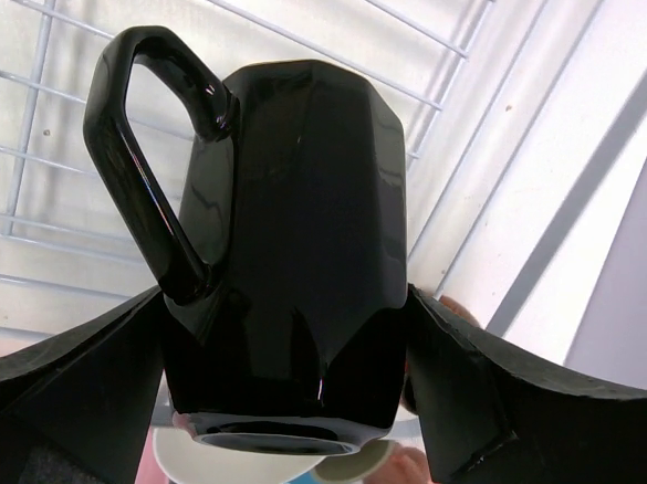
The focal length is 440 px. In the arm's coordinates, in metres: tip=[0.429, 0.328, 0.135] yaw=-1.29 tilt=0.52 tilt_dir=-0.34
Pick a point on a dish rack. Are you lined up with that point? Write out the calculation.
Dish rack: pixel (476, 60)
Going straight down, the gripper lands at: (286, 294)
Offset right in the picture ≈ 0.151 m
Offset up in the picture ≈ 0.065 m
Picture right, in the arm's axes = (cos(yaw), sin(yaw)) = (cos(-1.29), sin(-1.29)) = (0.277, -0.961)
Picture up, in the arm's axes = (-sin(yaw), cos(yaw)) = (0.961, 0.277)
Move = offset right × picture right + offset up × picture up = 0.151 × (0.277, -0.961) + 0.065 × (0.961, 0.277) = (0.104, -0.127) m
Target = tip + move = (0.429, 0.328) + (0.104, -0.127) = (0.533, 0.201) m
Distance to move = √(0.104² + (-0.127)²) = 0.164 m
Lined up (within 0.02 m)? 0.164 ≥ 0.02, so no
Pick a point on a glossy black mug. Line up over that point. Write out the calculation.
Glossy black mug: pixel (279, 262)
Going straight down, the gripper lands at: (286, 294)
Offset right in the picture ≈ -0.009 m
Offset up in the picture ≈ 0.029 m
Picture right, in the arm's axes = (cos(yaw), sin(yaw)) = (cos(-1.29), sin(-1.29)) = (0.277, -0.961)
Picture up, in the arm's axes = (-sin(yaw), cos(yaw)) = (0.961, 0.277)
Move = offset right × picture right + offset up × picture up = -0.009 × (0.277, -0.961) + 0.029 × (0.961, 0.277) = (0.025, 0.017) m
Target = tip + move = (0.429, 0.328) + (0.025, 0.017) = (0.454, 0.345) m
Distance to move = √(0.025² + 0.017²) = 0.030 m
Lined up to begin with (within 0.02 m)? 0.030 ≥ 0.02, so no
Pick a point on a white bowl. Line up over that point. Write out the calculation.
White bowl: pixel (202, 469)
Going straight down, the gripper lands at: (286, 294)
Offset right in the picture ≈ -0.039 m
Offset up in the picture ≈ -0.163 m
Picture right, in the arm's axes = (cos(yaw), sin(yaw)) = (cos(-1.29), sin(-1.29)) = (0.277, -0.961)
Picture up, in the arm's axes = (-sin(yaw), cos(yaw)) = (0.961, 0.277)
Move = offset right × picture right + offset up × picture up = -0.039 × (0.277, -0.961) + (-0.163) × (0.961, 0.277) = (-0.167, -0.008) m
Target = tip + move = (0.429, 0.328) + (-0.167, -0.008) = (0.262, 0.320) m
Distance to move = √((-0.167)² + (-0.008)²) = 0.167 m
Lined up to begin with (within 0.02 m)? 0.167 ≥ 0.02, so no
